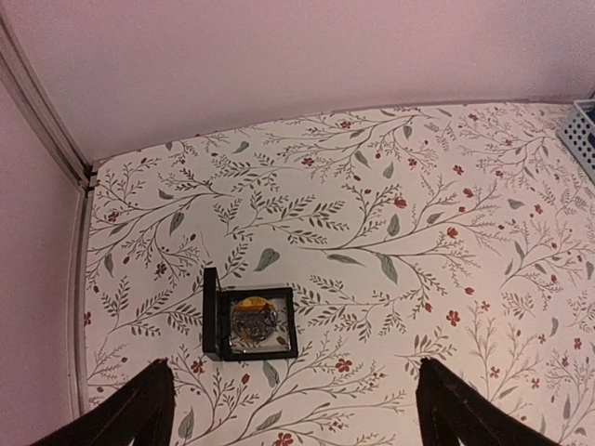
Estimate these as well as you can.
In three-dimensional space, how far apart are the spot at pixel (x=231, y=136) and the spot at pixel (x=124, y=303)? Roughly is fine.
26 centimetres
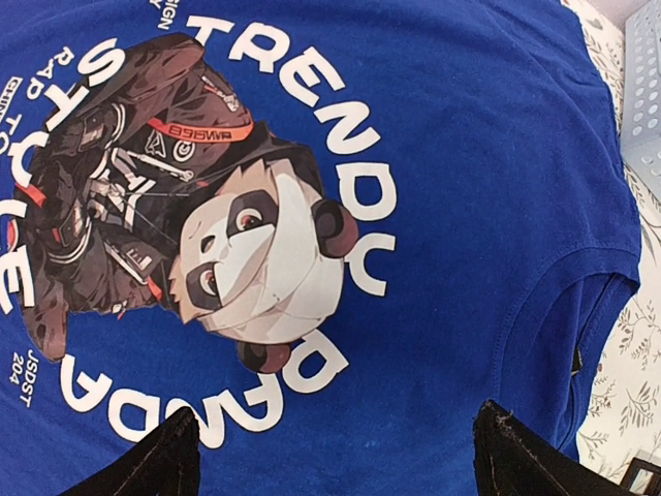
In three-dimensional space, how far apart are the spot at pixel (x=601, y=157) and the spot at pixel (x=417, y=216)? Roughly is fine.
15 centimetres
